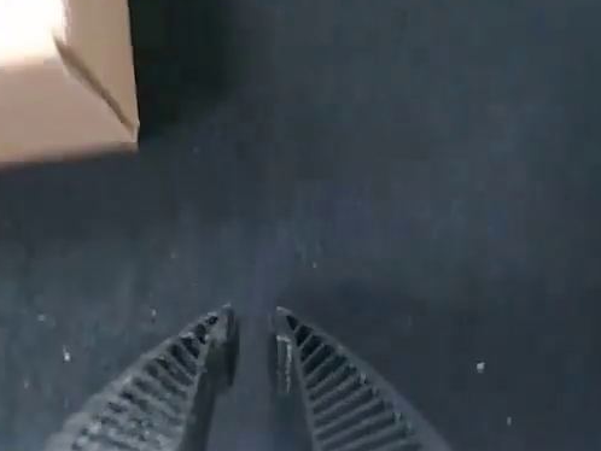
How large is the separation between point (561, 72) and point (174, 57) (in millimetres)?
131

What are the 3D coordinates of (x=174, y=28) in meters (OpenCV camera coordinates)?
(-0.044, -0.069, 0.193)

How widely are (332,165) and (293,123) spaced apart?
0.78 inches

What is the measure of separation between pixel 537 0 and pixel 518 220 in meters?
0.08

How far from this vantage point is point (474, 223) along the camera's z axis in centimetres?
17.9

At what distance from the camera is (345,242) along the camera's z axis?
0.588ft

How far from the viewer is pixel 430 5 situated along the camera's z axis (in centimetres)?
19.1

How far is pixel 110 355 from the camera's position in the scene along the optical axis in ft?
0.57

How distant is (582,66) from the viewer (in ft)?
0.61

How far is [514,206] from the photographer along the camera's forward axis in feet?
0.59

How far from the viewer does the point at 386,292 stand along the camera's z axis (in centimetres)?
17.6

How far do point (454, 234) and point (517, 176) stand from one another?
0.03 m

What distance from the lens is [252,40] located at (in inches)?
7.53

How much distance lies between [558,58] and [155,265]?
15.0cm

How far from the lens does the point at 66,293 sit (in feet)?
0.58

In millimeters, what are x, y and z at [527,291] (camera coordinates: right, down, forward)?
(72, 21, 175)

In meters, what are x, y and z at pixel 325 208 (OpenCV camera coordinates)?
(0.008, -0.006, 0.181)

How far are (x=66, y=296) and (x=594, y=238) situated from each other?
17.1 cm
